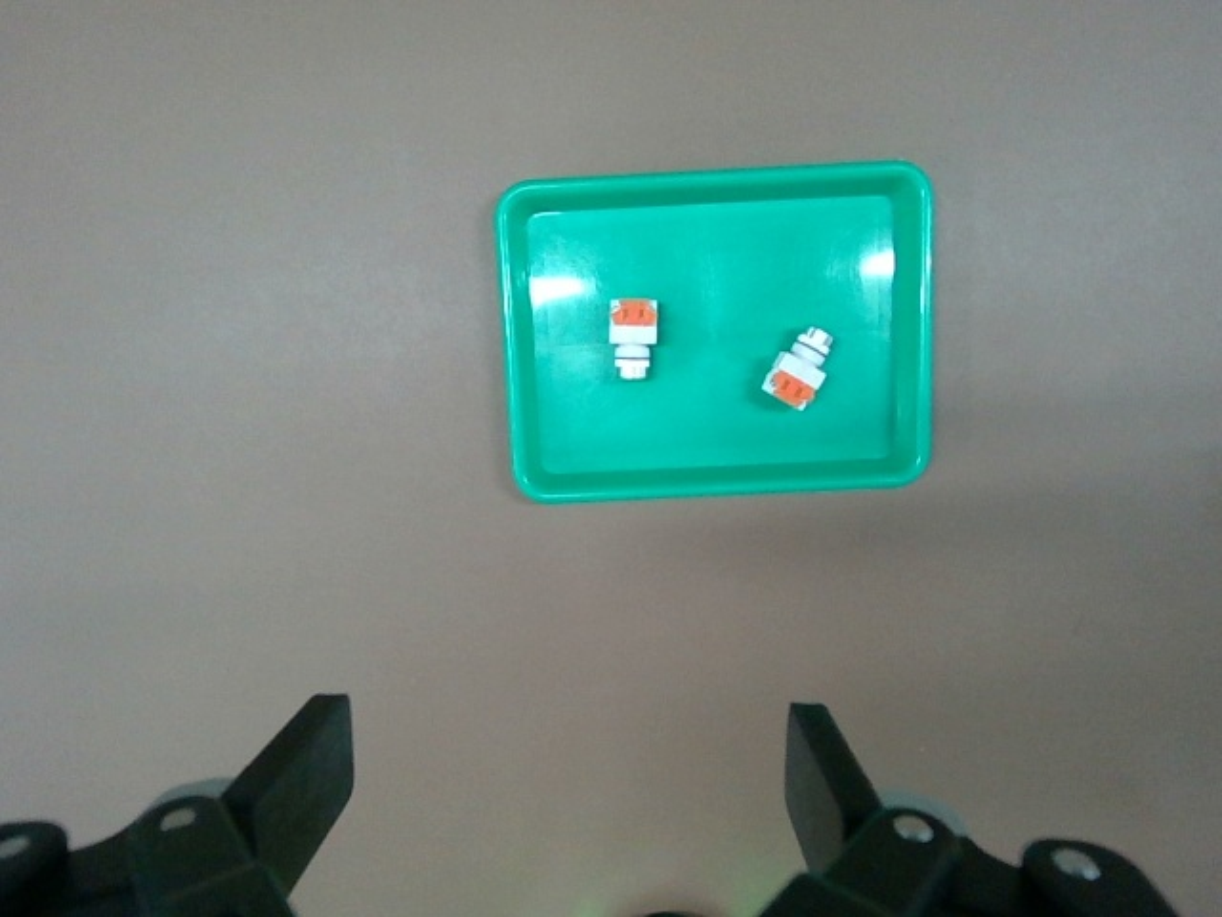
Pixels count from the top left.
the green tray width across = 33.5 centimetres
sensor-to-green tray distance = 59.6 centimetres
